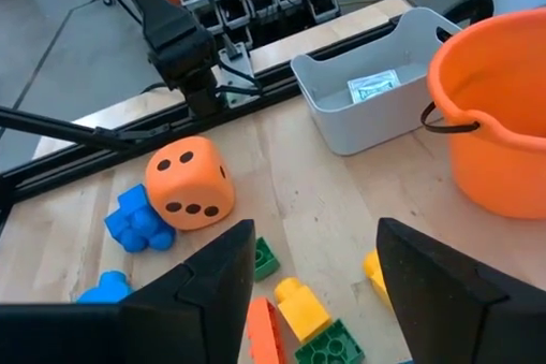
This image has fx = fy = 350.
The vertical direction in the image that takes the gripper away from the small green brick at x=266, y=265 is up.
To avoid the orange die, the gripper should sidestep right.
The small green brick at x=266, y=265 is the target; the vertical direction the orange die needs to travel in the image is down.
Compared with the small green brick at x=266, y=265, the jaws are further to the right in the image.
